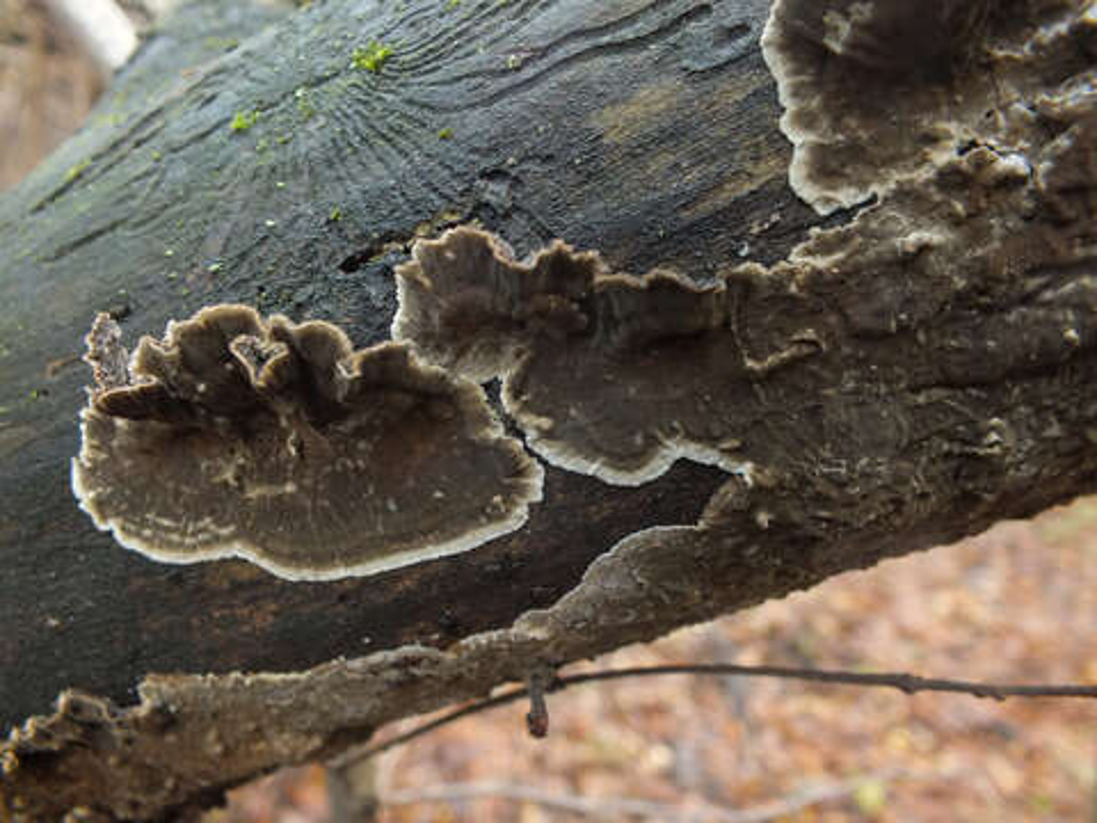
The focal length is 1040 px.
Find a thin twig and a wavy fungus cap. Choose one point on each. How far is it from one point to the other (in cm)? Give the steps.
Thin twig: at (538, 702), depth ≈ 11.9 cm
Wavy fungus cap: at (289, 449), depth ≈ 10.1 cm
Offset across the image ≈ 3.8 cm
Depth offset = 11.9 - 10.1 = 1.8 cm
Total distance = √(offset across the image² + depth offset²) = √(3.8² + 1.8²) = 4.2 cm
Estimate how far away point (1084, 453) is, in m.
0.10
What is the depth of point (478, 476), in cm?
10.3
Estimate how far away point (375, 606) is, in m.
0.11
